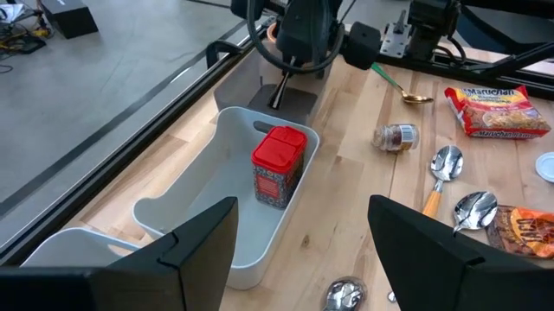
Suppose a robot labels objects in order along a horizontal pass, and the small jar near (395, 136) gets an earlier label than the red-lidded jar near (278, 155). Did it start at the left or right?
right

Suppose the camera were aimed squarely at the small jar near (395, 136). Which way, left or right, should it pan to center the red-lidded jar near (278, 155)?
left

